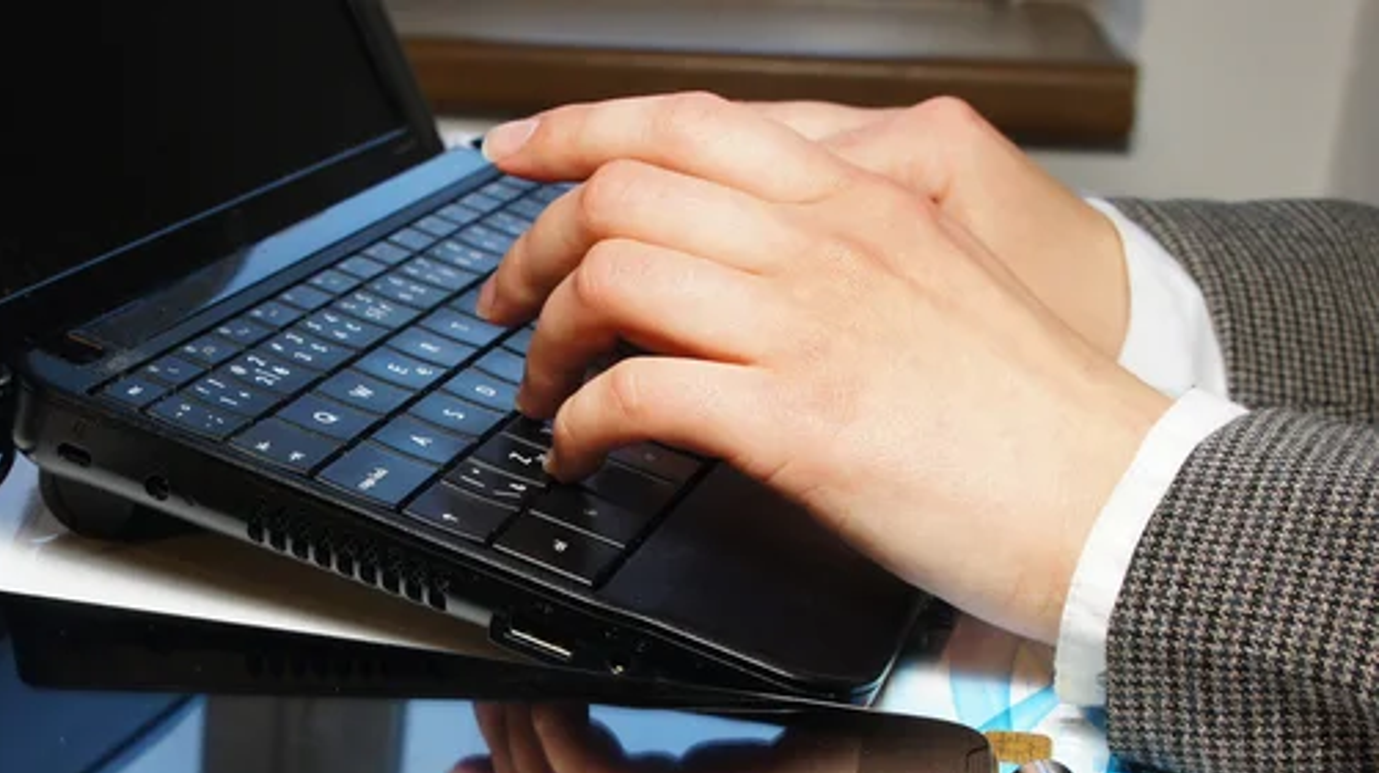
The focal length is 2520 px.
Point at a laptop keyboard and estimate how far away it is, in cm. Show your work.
Location: (411, 397)
Endpoints: (218, 325), (675, 496)
Size in the image = sqrt((675 - 218)^2 + (496 - 325)^2) = 488 px
Physical size ≈ 9.7 cm
Depth = focal length * physical size / size in the image = 2520 * 9.7 / 488 = 50.1 cm
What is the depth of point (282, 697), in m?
0.447
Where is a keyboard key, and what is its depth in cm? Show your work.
Location: (560, 548)
Endpoints: (502, 535), (615, 562)
Size in the image = sqrt((615 - 502)^2 + (562 - 535)^2) = 116 px
Physical size ≈ 2.2 cm
Depth = focal length * physical size / size in the image = 2520 * 2.2 / 116 = 47.8 cm
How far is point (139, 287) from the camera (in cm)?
53.5
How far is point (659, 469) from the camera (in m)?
0.507
